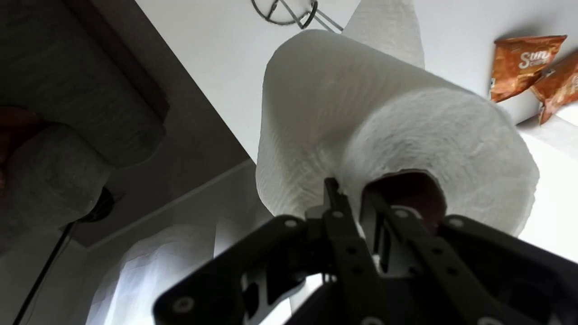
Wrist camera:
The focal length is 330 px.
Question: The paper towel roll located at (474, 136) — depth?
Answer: 16.0 cm.

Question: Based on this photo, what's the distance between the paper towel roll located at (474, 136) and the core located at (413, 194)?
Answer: 4.0 cm.

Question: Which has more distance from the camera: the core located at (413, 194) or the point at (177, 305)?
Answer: The core located at (413, 194).

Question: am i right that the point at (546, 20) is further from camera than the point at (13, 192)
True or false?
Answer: False.

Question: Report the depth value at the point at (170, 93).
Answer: 148.1 cm.

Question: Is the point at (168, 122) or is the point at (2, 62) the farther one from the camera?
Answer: The point at (168, 122).

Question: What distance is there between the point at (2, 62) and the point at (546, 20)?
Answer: 136.3 cm.

